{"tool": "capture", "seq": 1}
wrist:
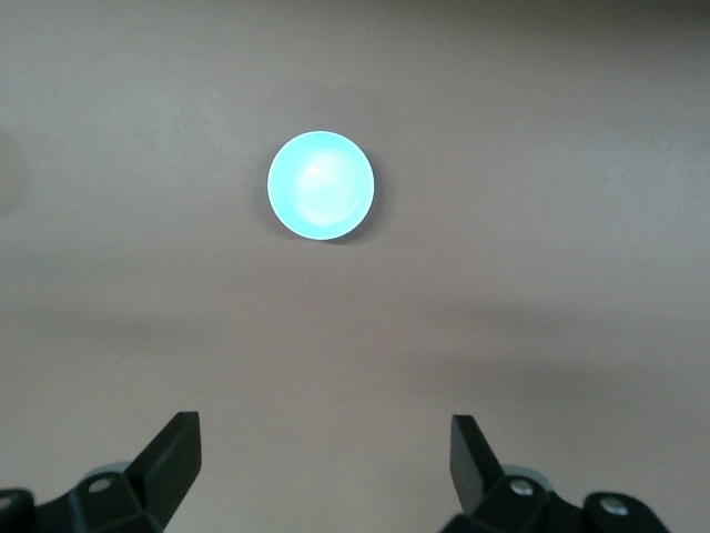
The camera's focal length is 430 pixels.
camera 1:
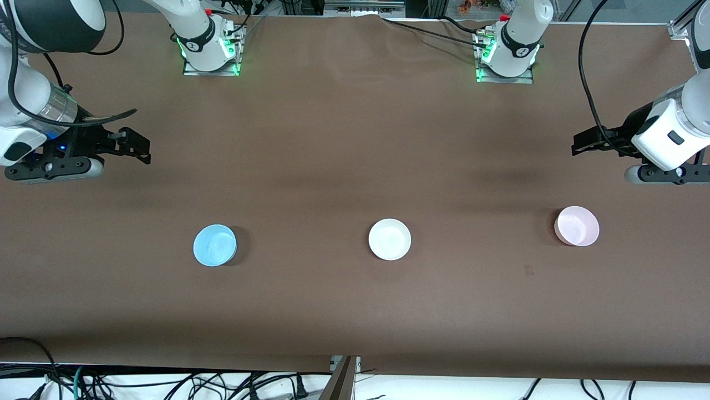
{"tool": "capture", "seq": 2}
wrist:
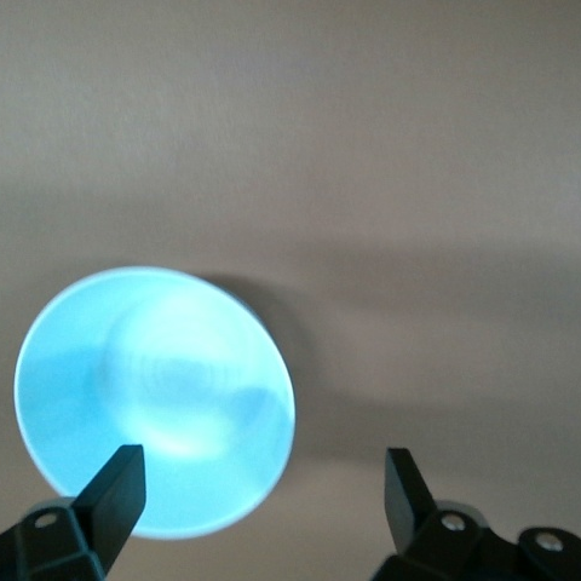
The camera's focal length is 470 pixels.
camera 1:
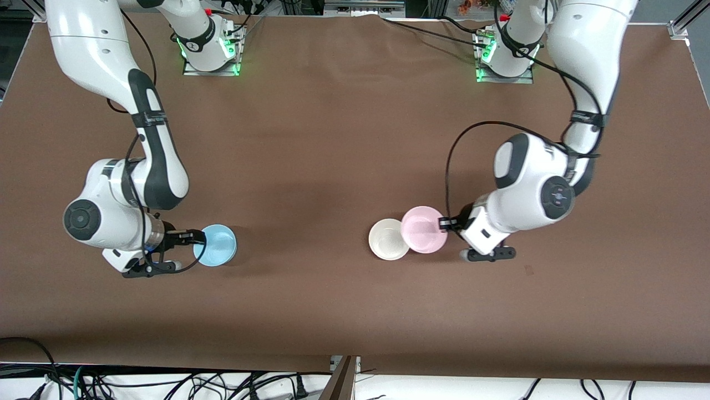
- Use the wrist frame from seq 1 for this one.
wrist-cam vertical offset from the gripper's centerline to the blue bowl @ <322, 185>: 0.118 m up
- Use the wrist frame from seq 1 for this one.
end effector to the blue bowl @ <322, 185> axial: 0.371 m
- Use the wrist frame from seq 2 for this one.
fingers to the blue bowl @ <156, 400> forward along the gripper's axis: 0.074 m
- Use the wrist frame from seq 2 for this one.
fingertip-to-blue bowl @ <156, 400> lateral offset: 0.061 m left
